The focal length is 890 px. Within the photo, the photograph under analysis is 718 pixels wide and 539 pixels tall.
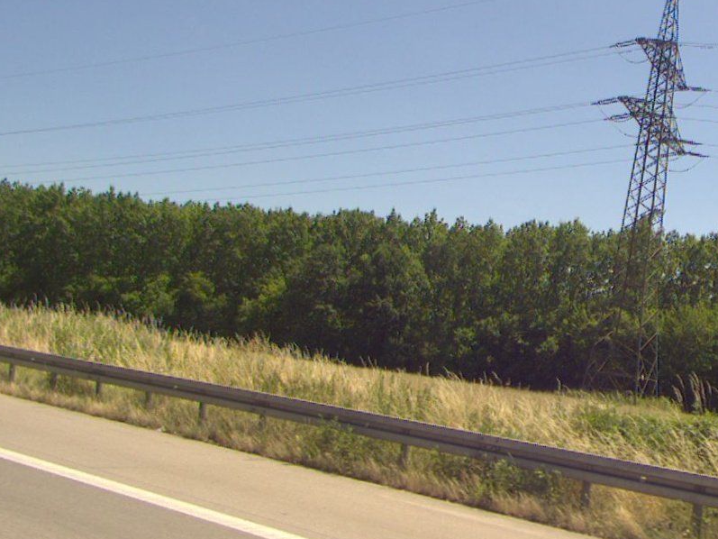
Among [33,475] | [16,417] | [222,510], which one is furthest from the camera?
[16,417]

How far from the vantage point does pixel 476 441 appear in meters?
10.5

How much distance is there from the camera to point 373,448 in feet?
37.4

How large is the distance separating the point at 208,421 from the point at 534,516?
6052mm

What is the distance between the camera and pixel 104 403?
14872 mm

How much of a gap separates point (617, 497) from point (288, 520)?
13.1 feet

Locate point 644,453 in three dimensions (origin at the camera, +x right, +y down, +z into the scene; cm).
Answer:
(326, 201, 972)

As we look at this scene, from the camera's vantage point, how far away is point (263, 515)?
7.83m

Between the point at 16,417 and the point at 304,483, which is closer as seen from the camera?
the point at 304,483

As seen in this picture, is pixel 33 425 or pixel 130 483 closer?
pixel 130 483

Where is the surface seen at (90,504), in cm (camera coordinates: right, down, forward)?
(-215, 186, 771)

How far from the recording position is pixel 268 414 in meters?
12.9

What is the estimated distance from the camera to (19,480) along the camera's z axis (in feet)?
27.8

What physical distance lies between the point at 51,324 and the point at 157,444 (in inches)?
500

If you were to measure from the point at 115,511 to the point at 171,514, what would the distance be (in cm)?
42

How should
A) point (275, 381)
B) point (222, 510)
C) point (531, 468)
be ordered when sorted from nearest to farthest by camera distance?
point (222, 510), point (531, 468), point (275, 381)

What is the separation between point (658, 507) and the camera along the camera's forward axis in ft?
29.5

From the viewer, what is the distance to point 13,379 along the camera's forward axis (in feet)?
57.0

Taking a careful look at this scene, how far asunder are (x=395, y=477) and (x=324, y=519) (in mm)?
2918

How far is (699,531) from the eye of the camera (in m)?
8.14

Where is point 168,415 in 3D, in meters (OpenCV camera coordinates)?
(-2.77, 2.12, 14.02)

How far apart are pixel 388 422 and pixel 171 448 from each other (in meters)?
2.70

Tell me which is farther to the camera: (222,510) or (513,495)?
(513,495)
